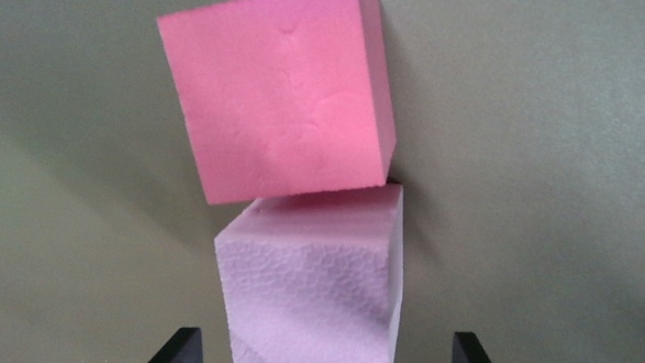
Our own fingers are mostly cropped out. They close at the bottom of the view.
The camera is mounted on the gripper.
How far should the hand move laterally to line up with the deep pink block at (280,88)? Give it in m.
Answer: left by 0.011
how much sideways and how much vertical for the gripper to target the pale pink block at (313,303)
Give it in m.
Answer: left by 0.003, up by 0.027
